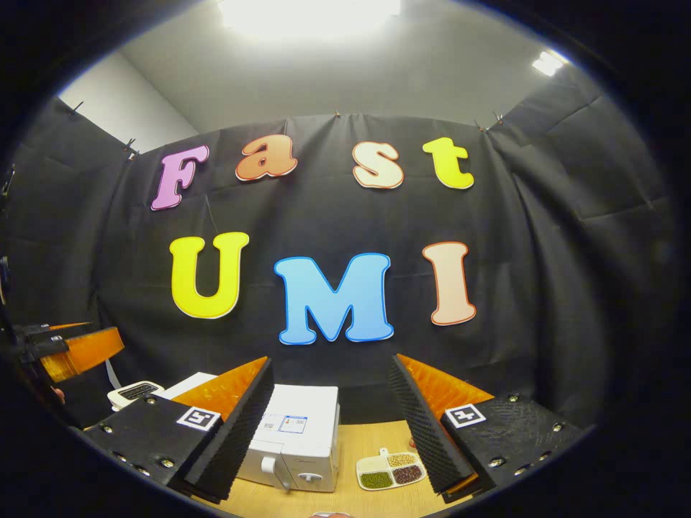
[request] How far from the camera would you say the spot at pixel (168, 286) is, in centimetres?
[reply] 62.5
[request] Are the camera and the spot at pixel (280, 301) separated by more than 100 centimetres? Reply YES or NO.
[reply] NO.
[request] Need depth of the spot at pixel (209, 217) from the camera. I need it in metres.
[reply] 0.680
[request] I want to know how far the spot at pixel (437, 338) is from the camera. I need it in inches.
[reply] 26.2
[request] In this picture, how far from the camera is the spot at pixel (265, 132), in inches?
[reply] 30.3
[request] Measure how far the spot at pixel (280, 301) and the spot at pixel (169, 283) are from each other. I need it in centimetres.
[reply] 41.7
